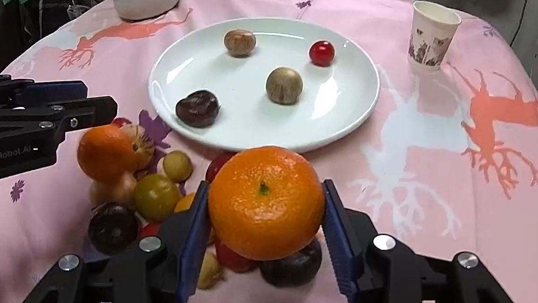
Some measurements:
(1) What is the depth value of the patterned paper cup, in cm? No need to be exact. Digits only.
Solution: 31
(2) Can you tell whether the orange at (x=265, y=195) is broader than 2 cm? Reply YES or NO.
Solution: YES
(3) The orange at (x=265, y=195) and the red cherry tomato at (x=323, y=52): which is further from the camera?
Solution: red cherry tomato
